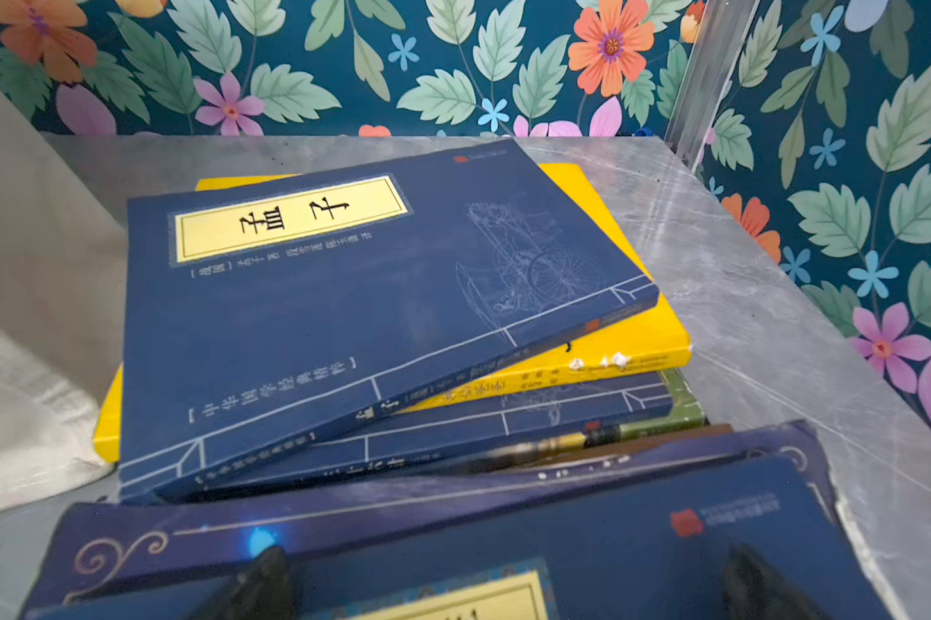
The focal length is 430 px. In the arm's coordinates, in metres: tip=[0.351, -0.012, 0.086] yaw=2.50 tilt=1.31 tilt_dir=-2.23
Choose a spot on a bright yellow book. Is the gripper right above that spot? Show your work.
Bright yellow book: at (628, 335)
Going straight down, the gripper lands at: (495, 576)
Offset right in the image ≈ 0.053 m
Offset up in the image ≈ 0.088 m
Image right, in the arm's axes = (cos(yaw), sin(yaw)) = (cos(2.50), sin(2.50)) = (-0.801, 0.598)
Image up, in the arm's axes = (-sin(yaw), cos(yaw)) = (-0.598, -0.801)
Move = offset right × image right + offset up × image up = 0.053 × (-0.801, 0.598) + 0.088 × (-0.598, -0.801) = (-0.095, -0.039) m
Goal = tip + move = (0.351, -0.012) + (-0.095, -0.039) = (0.256, -0.051) m
Distance to move = √((-0.095)² + (-0.039)²) = 0.103 m
Lined up (within 0.02 m)? 0.103 ≥ 0.02, so no
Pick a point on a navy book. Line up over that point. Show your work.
Navy book: at (339, 297)
Going straight down, the gripper lands at: (495, 576)
Offset right in the image ≈ -0.060 m
Offset up in the image ≈ 0.092 m
Image right, in the arm's axes = (cos(yaw), sin(yaw)) = (cos(2.50), sin(2.50)) = (-0.801, 0.598)
Image up, in the arm's axes = (-sin(yaw), cos(yaw)) = (-0.598, -0.801)
Move = offset right × image right + offset up × image up = -0.060 × (-0.801, 0.598) + 0.092 × (-0.598, -0.801) = (-0.007, -0.110) m
Goal = tip + move = (0.351, -0.012) + (-0.007, -0.110) = (0.344, -0.122) m
Distance to move = √((-0.007)² + (-0.110)²) = 0.110 m
Lined up already (within 0.02 m)? 0.110 ≥ 0.02, so no
